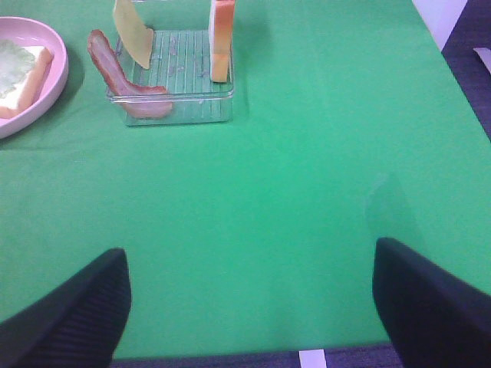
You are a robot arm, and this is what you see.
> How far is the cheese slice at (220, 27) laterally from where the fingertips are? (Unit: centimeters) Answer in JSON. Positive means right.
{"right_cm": -1.9}
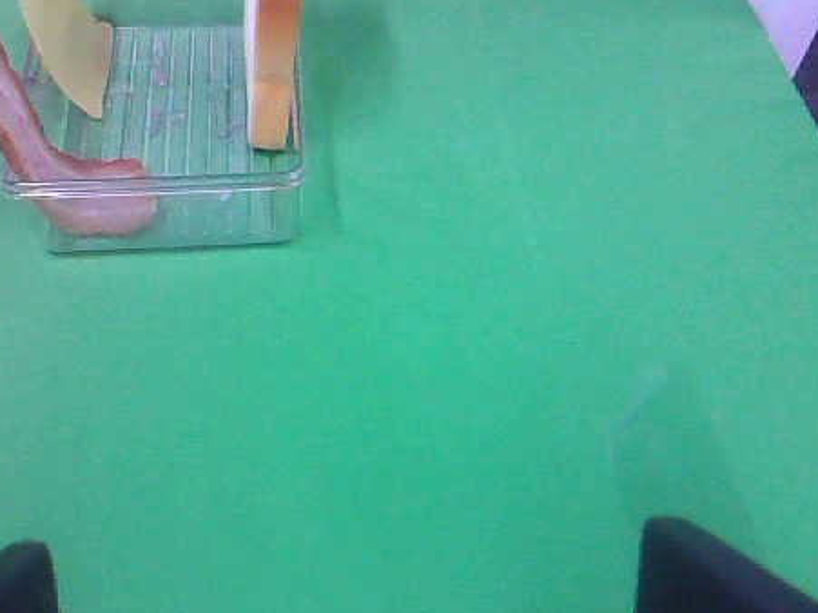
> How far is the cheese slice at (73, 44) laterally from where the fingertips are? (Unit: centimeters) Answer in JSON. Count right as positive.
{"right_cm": -12.8}
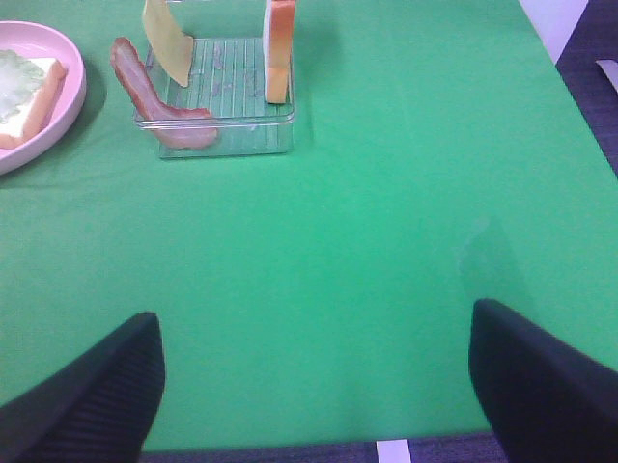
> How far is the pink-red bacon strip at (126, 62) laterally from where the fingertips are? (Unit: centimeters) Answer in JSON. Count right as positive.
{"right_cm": -13.8}
